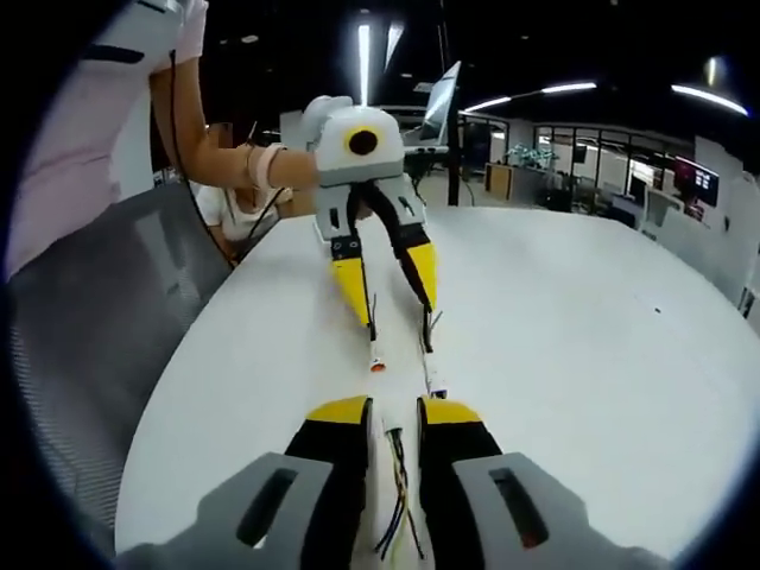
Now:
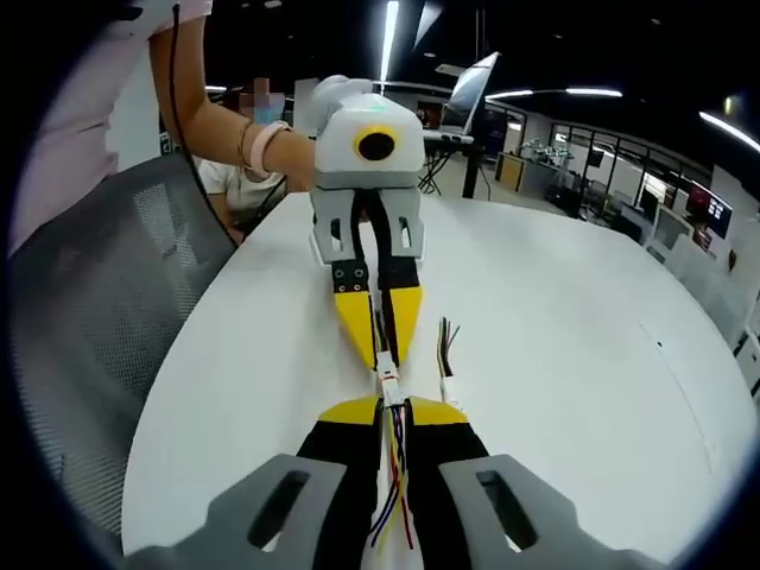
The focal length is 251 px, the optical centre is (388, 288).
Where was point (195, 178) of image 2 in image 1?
[195, 208]
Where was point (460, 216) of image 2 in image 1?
[447, 224]
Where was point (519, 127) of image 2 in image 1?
[503, 136]
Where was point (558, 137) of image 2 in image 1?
[542, 139]
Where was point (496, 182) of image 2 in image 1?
[487, 193]
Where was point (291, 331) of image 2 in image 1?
[287, 333]
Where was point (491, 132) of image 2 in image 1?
[475, 145]
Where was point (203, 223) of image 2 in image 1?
[202, 246]
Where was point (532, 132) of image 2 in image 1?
[516, 138]
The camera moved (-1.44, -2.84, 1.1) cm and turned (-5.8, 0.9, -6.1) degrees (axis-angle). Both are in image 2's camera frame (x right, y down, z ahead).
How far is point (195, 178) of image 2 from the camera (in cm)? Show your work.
Match in image 1: (195, 208)
Lens distortion: too large to triangulate
Depth by eye: about 22.2 cm
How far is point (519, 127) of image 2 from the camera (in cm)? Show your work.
Match in image 1: (503, 136)
Lens distortion: too large to triangulate
Depth by eye: about 449.3 cm
